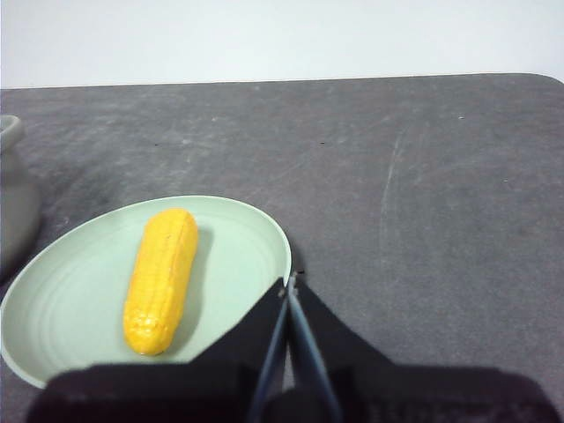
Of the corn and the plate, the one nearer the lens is the corn.
